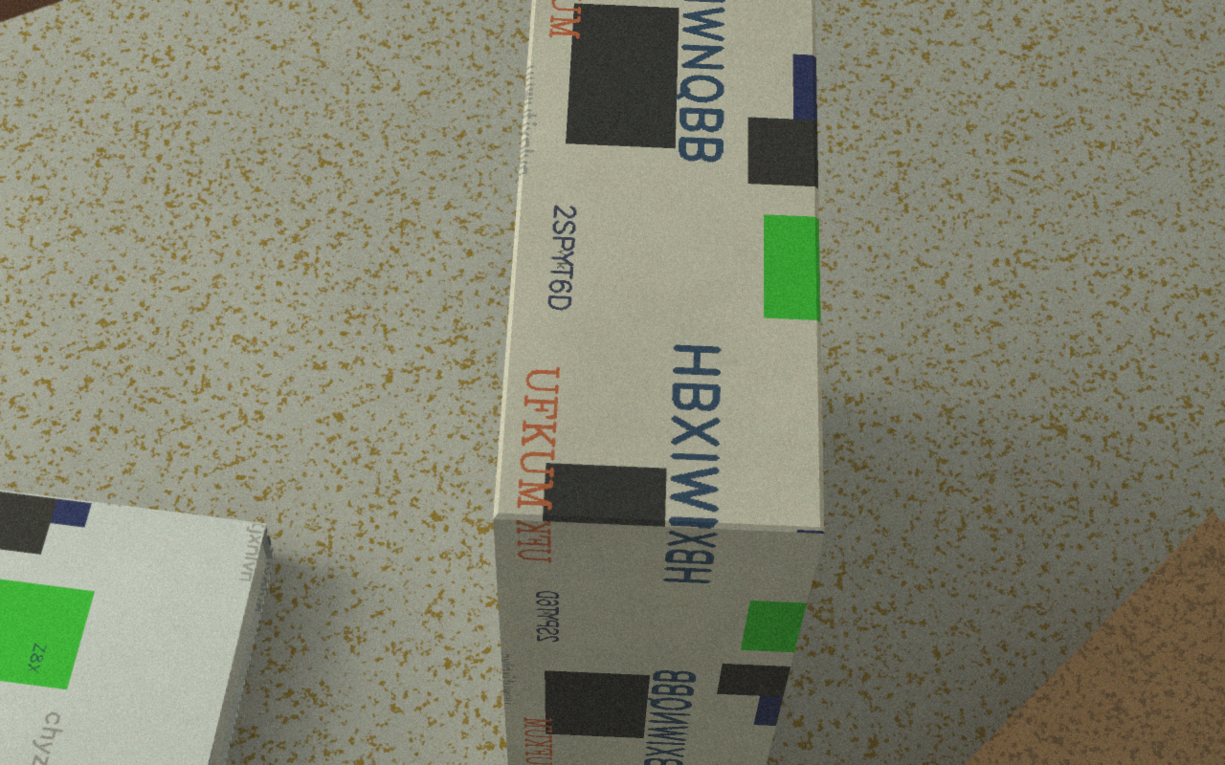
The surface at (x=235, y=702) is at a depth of 63.8 cm.
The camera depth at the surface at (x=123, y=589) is 63.2 cm.
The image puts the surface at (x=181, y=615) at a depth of 62.8 cm.
